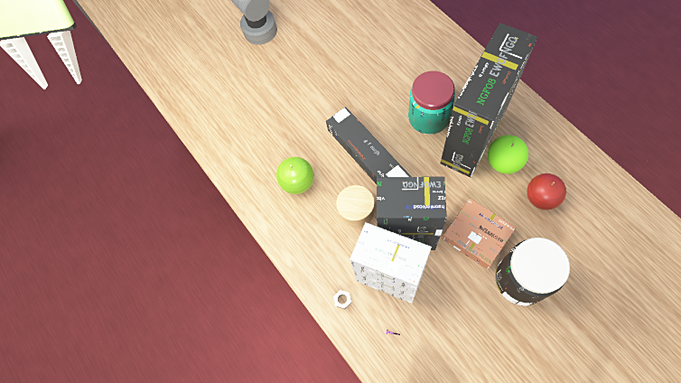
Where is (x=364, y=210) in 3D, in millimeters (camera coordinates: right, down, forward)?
(41, 31, 799)

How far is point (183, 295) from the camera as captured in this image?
153.4 cm

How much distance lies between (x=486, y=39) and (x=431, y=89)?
1140 millimetres

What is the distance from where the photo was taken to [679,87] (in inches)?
64.87

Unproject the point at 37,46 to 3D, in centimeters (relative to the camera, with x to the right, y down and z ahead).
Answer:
(-122.9, -58.8, 198.4)

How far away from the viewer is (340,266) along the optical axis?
80.6 cm

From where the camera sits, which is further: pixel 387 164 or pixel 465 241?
pixel 387 164

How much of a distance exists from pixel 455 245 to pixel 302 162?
295 millimetres

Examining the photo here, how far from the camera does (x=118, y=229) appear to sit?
5.389ft

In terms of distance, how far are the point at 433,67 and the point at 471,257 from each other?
1.271 feet

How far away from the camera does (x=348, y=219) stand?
0.798 metres

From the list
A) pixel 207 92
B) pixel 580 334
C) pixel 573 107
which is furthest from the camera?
pixel 573 107

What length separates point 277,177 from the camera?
828mm

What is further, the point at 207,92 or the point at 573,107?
the point at 573,107

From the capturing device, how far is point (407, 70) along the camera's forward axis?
0.942 m

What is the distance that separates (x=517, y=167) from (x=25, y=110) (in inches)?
73.42

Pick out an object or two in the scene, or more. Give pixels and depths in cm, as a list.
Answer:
- box (486, 98): 67.6 cm
- jar (431, 102): 79.7 cm

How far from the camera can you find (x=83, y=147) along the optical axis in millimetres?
1780
